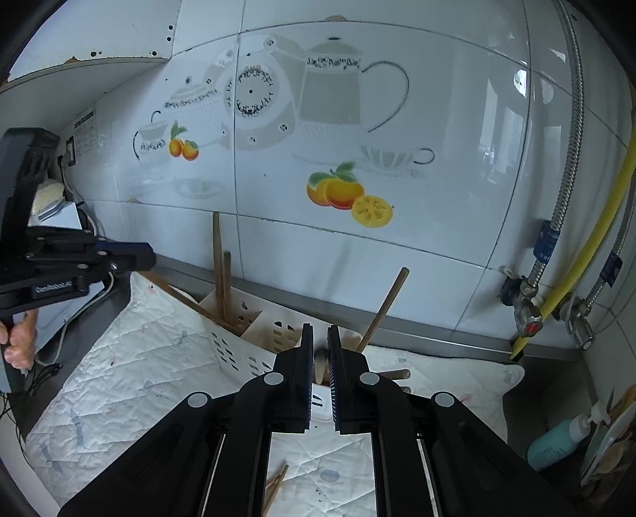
**Question:** depth from camera for point (418, 202)
Use metres.
**Answer:** 0.239 m.

**Question:** Point (309, 125) — depth in metres?
**Answer:** 0.228 m.

**Question:** Taking point (313, 117) as the reference, how far behind it is point (309, 269) in depth in metres?
**Answer:** 0.108 m.

**Question:** Distance of point (152, 111) from the lens in metres?
**Answer:** 0.256 m.

